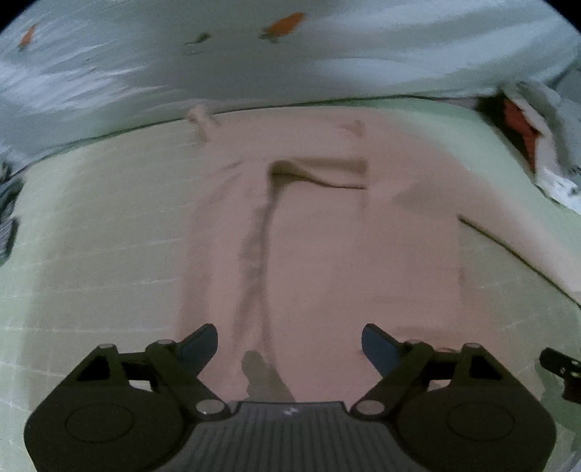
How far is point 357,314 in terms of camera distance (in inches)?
7.69

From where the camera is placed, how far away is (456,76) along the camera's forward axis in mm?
338

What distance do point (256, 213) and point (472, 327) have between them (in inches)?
8.74

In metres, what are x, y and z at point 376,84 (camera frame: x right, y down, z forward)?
(0.147, -0.309, 0.369)

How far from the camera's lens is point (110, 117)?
0.353m

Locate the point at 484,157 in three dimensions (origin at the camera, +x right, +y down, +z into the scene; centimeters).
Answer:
(32.1, -17.8, 33.5)

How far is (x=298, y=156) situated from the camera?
12.04 inches

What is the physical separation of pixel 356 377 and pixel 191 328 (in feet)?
0.412

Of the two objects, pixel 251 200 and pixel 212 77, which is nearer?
pixel 251 200

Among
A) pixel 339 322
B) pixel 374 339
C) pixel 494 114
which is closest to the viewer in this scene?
pixel 374 339

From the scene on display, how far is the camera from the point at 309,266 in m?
0.219

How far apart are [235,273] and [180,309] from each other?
54mm

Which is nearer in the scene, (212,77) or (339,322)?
(339,322)

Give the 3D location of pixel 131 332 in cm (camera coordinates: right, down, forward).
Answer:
(-13.1, 5.6, 19.1)

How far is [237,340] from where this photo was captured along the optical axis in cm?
18.6

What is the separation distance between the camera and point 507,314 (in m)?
0.191

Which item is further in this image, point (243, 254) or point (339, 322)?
point (243, 254)

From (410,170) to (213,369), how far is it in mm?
297

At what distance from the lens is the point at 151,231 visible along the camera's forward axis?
249mm

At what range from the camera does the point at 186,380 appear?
7.1cm

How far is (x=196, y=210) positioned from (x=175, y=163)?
109mm

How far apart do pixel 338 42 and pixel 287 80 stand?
10.3 cm

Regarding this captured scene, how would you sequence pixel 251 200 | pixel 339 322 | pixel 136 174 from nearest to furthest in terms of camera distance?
pixel 339 322
pixel 251 200
pixel 136 174
